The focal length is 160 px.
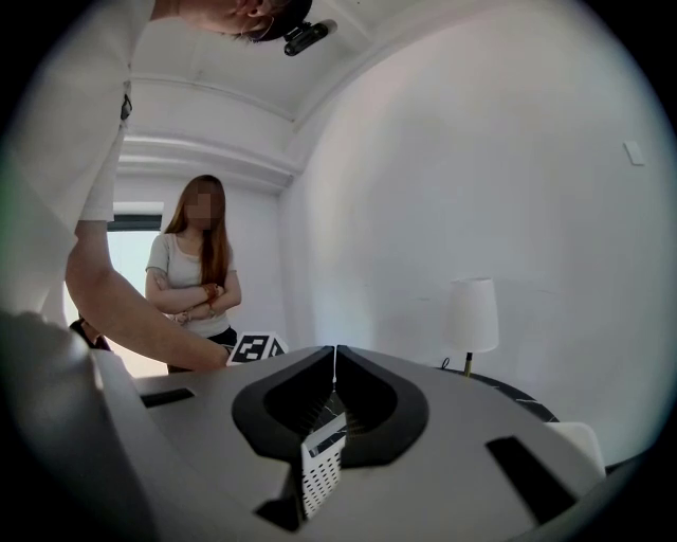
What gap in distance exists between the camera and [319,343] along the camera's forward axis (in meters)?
1.142

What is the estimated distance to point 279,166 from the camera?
3.781 feet

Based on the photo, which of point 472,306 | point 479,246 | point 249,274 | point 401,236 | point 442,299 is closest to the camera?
point 472,306

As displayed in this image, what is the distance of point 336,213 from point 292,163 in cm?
69.0

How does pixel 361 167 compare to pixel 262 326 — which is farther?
pixel 262 326

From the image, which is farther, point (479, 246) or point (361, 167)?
point (361, 167)

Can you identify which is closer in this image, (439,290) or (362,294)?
(439,290)

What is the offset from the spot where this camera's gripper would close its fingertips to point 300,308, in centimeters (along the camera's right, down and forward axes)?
(-31.6, 28.9, 120.5)

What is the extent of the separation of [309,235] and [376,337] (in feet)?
2.719

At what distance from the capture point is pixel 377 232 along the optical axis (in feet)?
2.501

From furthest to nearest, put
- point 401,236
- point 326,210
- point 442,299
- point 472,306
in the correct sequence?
point 326,210 → point 401,236 → point 442,299 → point 472,306

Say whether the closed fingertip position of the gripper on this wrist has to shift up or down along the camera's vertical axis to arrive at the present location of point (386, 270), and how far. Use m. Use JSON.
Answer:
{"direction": "up", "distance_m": 0.042}

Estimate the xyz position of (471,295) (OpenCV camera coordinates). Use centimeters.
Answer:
(32.5, 6.8, 32.6)

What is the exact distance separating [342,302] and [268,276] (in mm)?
882

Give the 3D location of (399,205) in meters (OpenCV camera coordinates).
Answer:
(0.270, -0.280, 0.668)

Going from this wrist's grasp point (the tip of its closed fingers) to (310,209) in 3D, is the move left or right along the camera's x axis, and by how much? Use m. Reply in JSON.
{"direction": "left", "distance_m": 0.208}

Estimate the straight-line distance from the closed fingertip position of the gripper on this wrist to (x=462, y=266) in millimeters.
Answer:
610

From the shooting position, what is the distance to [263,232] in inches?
57.28

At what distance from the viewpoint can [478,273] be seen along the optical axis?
46.2 centimetres

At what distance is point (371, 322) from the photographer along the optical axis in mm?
807

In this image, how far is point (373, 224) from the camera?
77.4cm

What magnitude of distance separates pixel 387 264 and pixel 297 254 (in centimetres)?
81.8

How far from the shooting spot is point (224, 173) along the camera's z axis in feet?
3.400

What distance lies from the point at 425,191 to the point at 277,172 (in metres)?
1.216

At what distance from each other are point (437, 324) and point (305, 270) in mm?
962

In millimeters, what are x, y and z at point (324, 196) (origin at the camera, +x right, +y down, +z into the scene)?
(-102, -490, 1035)

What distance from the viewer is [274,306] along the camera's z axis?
1.499m
